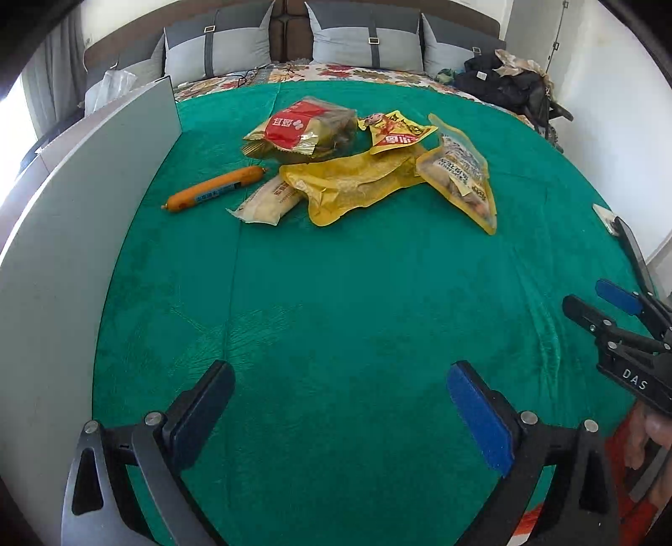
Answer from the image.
distance from camera to the green cover @ (x=336, y=294)? [metres] No need to be exact. Reply in plain English. -> 0.16 meters, roughly.
Determine the distance from the crumpled yellow bag @ (x=349, y=185) to the point at (x=554, y=319). [metres] No need to be exact. Reply in plain English. -> That's roughly 0.20 meters.
What is the depth value of the red-labelled bag @ (x=300, y=130)? [metres] No need to be exact. Reply in plain English. -> Looks like 0.17 meters.
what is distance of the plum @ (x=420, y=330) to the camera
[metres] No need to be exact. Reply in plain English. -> This photo doesn't show any plum.
Can you tell how far the small yellow packet @ (x=395, y=132) is from the camera? [metres] No need to be exact. Reply in plain English. -> About 0.21 meters.
